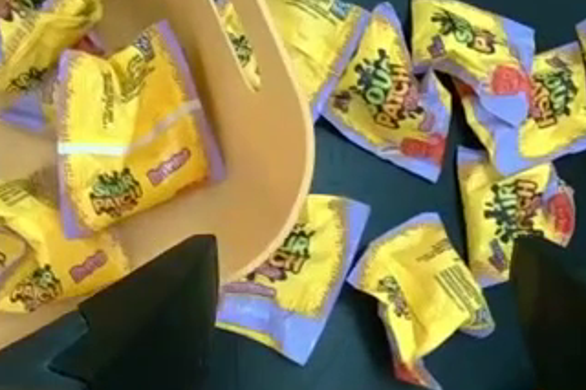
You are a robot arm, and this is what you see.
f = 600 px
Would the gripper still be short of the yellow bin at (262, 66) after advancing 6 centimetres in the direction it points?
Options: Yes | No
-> Yes
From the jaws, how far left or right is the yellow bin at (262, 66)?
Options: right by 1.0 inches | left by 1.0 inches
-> left by 1.0 inches
